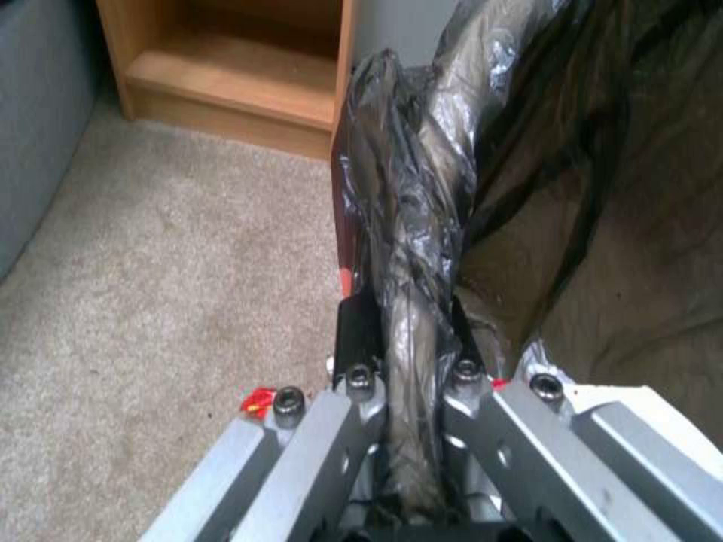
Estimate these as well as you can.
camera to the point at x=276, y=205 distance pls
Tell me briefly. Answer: Roughly 25.2 in.
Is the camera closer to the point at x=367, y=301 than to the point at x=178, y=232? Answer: yes
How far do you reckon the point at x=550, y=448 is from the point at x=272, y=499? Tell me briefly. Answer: Just about 2.1 in.
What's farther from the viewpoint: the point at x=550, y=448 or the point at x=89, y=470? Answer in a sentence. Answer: The farther one is the point at x=89, y=470.
